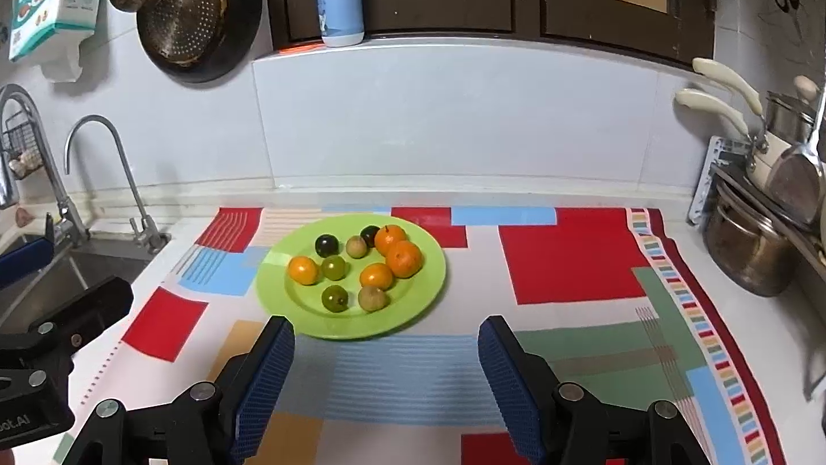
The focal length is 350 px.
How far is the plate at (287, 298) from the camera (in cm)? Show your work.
Physical size ≈ 21.5 cm
Edges: (257, 292), (445, 261)
Apparent size = √((445 - 257)² + (292 - 261)²) = 191 px
Distance from the camera = focal length × physical size / apparent size = 350 × 21.5 / 191 = 39.4 cm
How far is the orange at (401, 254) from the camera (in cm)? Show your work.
Physical size ≈ 4.1 cm
Edges: (393, 244), (415, 273)
Apparent size = √((415 - 393)² + (273 - 244)²) = 36 px
Distance from the camera = focal length × physical size / apparent size = 350 × 4.1 / 36 = 39.9 cm
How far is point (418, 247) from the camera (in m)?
0.394
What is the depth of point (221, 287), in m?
0.407
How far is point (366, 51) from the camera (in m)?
0.413
